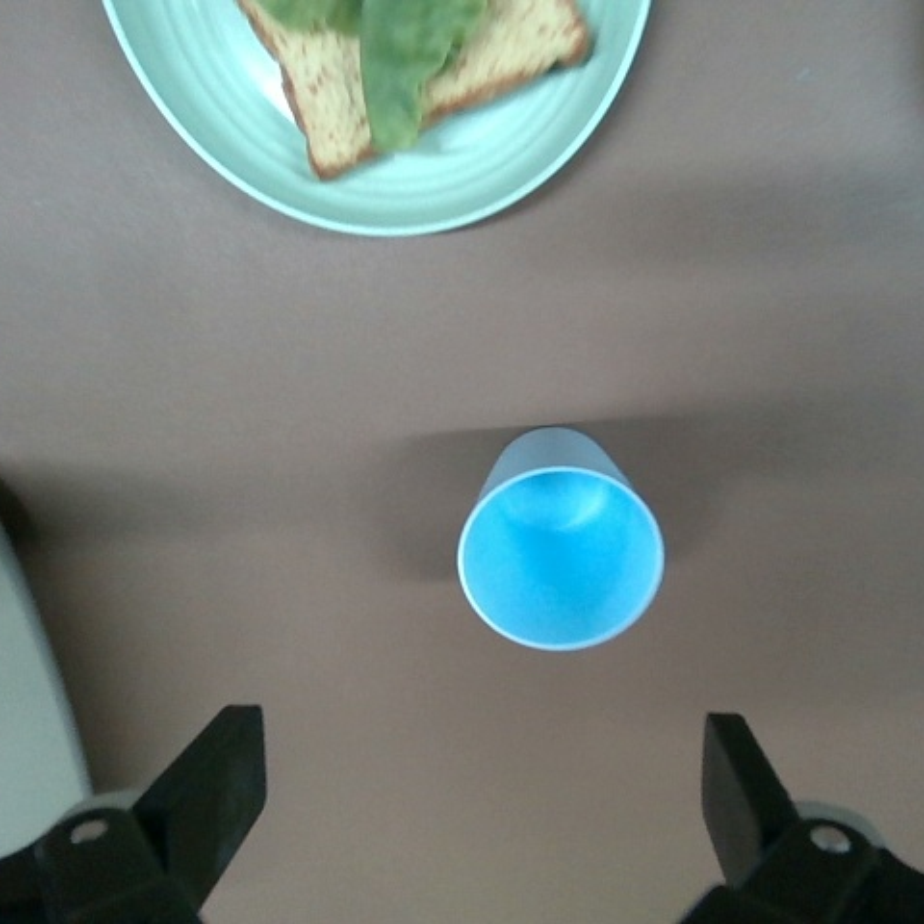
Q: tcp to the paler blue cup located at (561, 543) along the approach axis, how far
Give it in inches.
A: 7.8
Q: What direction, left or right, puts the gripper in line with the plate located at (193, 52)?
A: left
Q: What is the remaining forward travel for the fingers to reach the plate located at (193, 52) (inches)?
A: 5.2
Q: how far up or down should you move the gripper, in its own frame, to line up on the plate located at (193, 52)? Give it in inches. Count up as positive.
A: 8.2
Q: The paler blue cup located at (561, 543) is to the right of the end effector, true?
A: yep
